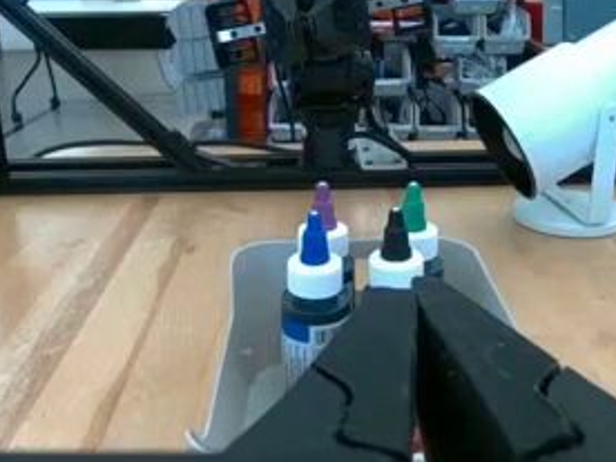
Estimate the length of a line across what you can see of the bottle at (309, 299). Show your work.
True size ≈ 3.2 cm
Opposite edges: (282, 299), (347, 299)
Size in the image = 347 - 282 = 65 px
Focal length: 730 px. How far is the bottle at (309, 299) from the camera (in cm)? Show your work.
Depth = focal length · true size / size in the image = 730 · 3.2 / 65 = 35.9 cm
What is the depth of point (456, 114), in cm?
239.0
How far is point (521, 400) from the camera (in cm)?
6.8
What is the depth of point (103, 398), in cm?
41.6
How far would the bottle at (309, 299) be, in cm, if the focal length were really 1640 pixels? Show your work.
Depth = focal length · true size / size in the image = 1640 · 3.2 / 65 = 80.7 cm
